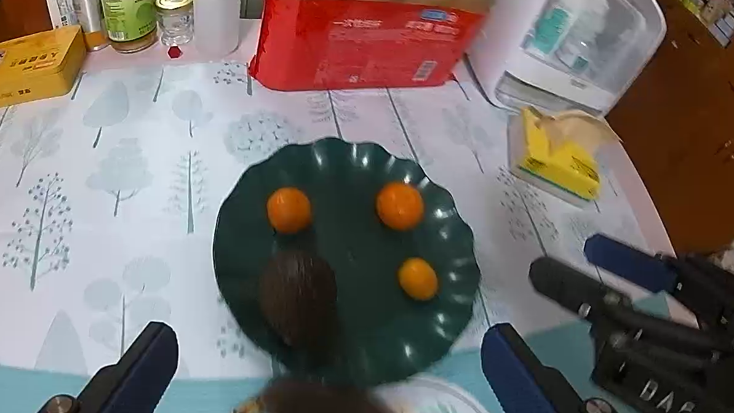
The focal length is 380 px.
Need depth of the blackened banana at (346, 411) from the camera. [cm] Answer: 25.0 cm
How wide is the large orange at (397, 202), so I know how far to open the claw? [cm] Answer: 4.5 cm
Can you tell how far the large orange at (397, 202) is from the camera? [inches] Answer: 13.7 in
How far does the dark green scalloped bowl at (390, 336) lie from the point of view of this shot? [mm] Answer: 311 mm
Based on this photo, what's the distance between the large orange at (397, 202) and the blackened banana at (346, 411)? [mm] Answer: 190 mm
